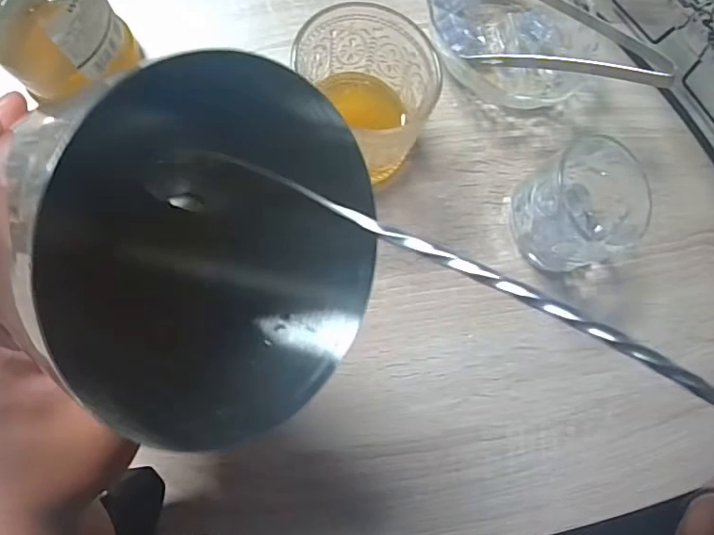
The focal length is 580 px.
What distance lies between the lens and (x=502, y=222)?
0.390 m

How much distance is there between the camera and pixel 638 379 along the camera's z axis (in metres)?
0.388

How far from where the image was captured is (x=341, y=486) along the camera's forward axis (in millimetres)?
353

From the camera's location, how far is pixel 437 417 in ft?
1.198

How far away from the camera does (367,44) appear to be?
0.336 metres

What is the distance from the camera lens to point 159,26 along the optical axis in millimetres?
387

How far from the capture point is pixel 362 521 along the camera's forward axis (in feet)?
1.153

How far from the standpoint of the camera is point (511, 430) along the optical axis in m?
0.370

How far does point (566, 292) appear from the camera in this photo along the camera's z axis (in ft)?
1.280
